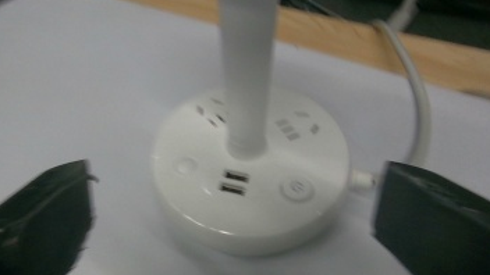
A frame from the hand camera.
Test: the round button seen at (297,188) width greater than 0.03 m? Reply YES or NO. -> NO
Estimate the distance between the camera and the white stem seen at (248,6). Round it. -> roughly 0.11 m
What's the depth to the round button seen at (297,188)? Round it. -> roughly 0.16 m
